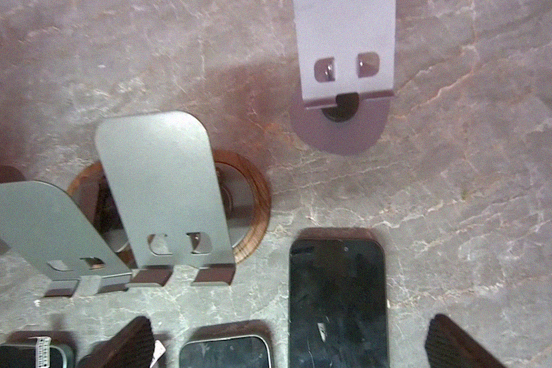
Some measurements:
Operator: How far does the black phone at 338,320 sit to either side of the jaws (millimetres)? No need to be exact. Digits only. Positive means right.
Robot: 40
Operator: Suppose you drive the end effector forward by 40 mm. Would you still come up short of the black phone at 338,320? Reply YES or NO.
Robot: YES.
